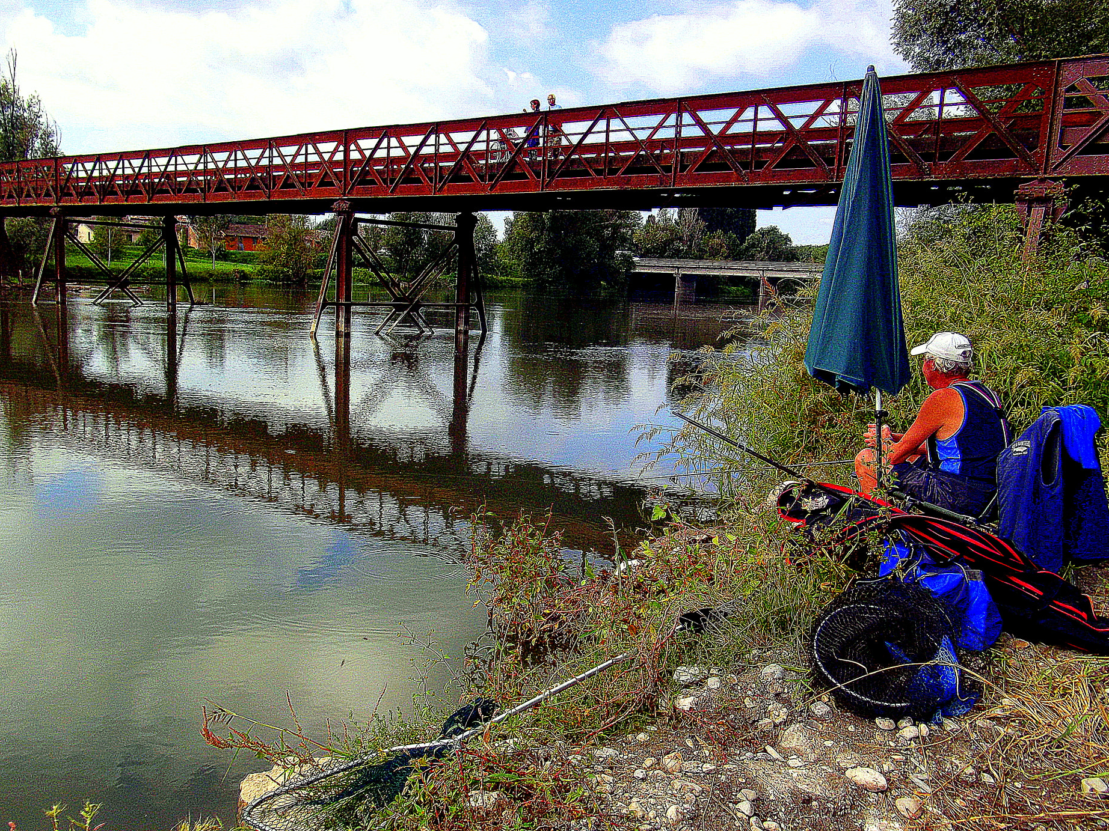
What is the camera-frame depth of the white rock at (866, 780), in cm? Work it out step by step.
Opposite edges: (845, 771), (887, 786)
Actual span parallel to the image plane ≈ 16.1 cm
Span in pixels = √((887 − 845)² + (786 − 771)²) = 45 px
Focal length ≈ 830 px
Depth = focal length × actual span ÷ span in pixels = 830 × 16.1 ÷ 45 = 297.0 cm
